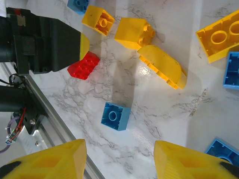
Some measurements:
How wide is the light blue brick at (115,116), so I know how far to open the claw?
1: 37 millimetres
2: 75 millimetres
1

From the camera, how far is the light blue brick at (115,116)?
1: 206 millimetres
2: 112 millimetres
1

